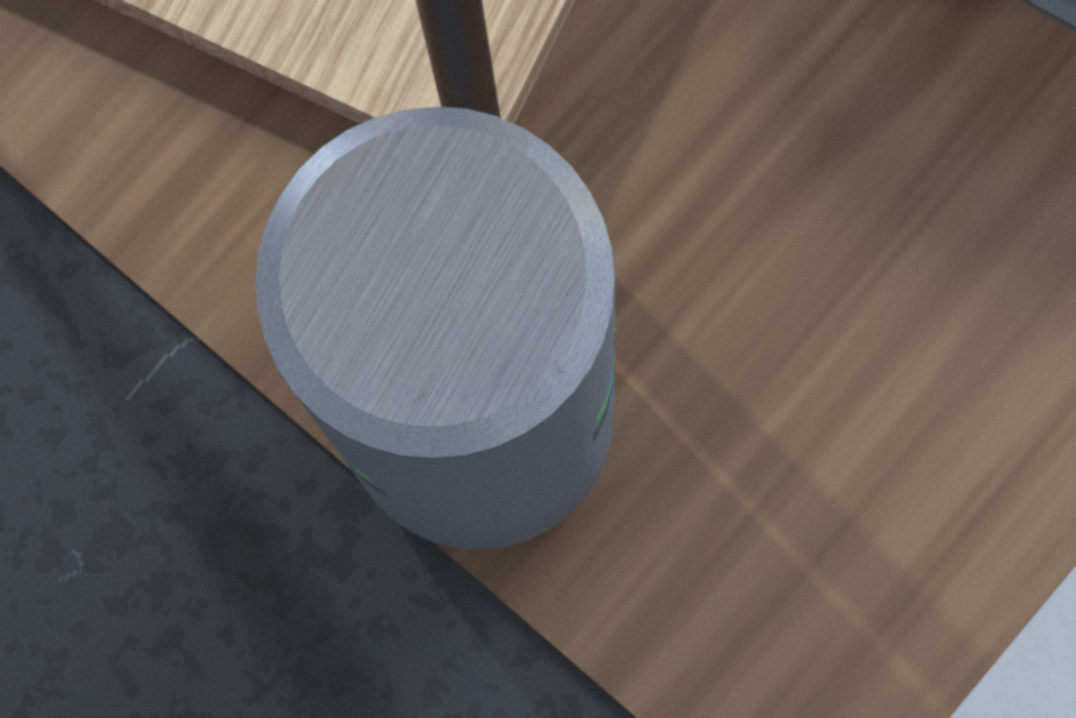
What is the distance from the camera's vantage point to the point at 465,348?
14.11 inches

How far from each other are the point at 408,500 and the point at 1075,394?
14.8cm

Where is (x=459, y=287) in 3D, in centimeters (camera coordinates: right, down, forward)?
(-1.1, -1.0, 36.0)

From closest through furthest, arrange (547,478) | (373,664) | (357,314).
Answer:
1. (357,314)
2. (547,478)
3. (373,664)

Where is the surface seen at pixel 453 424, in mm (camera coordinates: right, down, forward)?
(-12, 9, 357)

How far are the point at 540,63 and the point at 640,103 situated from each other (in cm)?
2.2

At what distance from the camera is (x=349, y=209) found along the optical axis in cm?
36.3

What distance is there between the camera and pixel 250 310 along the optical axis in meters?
0.498

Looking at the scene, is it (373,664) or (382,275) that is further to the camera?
(373,664)

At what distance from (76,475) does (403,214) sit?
0.516 feet

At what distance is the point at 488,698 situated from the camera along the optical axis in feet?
1.589

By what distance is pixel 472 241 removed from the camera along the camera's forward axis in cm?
36.1

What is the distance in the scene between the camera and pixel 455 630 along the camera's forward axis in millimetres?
487

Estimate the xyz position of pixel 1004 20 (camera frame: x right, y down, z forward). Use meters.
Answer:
(0.095, -0.069, 0.504)

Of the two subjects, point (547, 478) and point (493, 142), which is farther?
point (547, 478)

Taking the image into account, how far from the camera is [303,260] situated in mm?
362

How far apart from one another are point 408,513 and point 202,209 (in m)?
0.094

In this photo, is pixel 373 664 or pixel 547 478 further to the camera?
pixel 373 664

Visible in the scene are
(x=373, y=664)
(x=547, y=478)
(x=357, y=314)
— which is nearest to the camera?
(x=357, y=314)

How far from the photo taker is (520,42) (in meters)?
0.494

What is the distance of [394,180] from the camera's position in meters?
0.363

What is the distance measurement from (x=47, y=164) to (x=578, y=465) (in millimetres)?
141
